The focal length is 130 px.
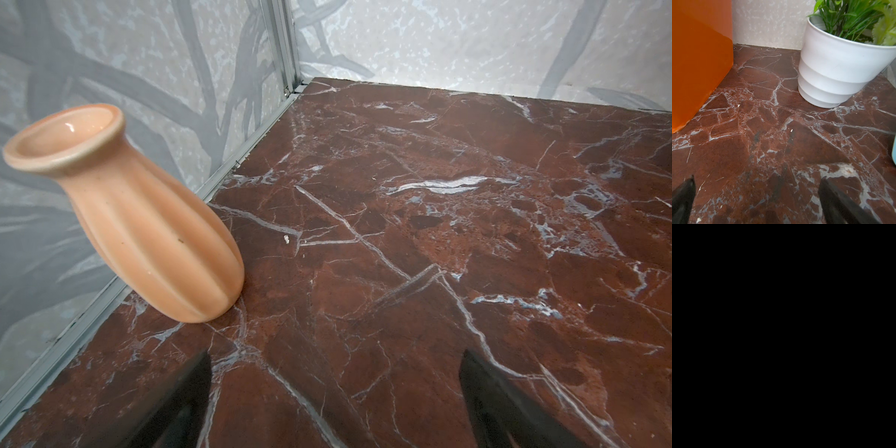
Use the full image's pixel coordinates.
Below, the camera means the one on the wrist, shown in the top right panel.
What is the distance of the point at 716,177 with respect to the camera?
0.14m

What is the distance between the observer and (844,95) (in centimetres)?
23.0

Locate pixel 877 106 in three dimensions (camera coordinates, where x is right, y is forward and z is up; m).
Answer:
(0.177, 0.295, 0.009)

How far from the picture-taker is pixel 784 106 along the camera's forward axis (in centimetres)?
24.2

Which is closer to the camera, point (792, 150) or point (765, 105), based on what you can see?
point (792, 150)

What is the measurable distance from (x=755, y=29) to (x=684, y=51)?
0.943ft

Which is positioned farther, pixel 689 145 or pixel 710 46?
pixel 710 46

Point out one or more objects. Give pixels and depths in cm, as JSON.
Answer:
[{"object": "white flower pot", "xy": [838, 69], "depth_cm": 19.0}]

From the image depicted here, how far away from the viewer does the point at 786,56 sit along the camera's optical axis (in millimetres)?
366

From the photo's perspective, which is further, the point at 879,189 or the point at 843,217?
the point at 879,189

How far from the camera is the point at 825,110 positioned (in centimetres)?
26.0

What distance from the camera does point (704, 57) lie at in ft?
0.57

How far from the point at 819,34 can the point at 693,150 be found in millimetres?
222

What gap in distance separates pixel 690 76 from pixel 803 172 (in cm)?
19.9

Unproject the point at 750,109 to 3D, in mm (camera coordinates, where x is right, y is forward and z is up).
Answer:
(-61, 221, 5)

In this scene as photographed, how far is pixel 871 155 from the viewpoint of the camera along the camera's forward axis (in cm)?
21.7

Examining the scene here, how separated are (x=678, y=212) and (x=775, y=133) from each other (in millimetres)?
148

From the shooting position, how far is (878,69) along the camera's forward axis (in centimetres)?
19.6
